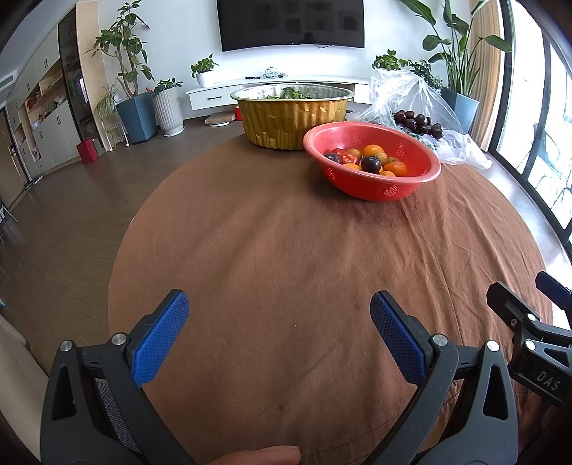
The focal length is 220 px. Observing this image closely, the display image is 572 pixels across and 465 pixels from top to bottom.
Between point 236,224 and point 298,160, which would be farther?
point 298,160

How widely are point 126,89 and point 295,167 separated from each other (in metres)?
2.518

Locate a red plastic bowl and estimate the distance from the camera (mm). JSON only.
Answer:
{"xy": [371, 178], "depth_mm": 207}

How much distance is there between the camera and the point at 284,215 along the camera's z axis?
0.259m

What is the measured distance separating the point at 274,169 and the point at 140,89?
97.15 inches

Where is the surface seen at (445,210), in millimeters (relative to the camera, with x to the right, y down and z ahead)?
(239, -27, 250)

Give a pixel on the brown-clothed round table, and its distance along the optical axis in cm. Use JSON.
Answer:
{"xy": [286, 271], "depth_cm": 20.2}

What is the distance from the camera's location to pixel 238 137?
454 millimetres

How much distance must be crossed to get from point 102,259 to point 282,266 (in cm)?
118.1

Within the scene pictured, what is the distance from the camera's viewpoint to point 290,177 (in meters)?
0.317

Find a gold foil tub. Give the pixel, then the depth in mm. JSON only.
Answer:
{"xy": [291, 118], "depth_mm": 326}

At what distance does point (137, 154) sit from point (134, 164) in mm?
243

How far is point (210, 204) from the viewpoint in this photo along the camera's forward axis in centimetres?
28.3

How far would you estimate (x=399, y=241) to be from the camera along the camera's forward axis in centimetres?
21.8

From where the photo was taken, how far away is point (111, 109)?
1710 millimetres

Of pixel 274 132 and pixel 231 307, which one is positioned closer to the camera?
pixel 231 307

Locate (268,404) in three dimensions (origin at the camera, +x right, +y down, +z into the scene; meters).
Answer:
(-0.008, 0.122, 0.119)

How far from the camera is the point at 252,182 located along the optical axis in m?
0.312

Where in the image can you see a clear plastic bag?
(410, 93)

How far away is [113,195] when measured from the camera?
4.294ft

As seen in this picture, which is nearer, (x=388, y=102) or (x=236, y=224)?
(x=236, y=224)
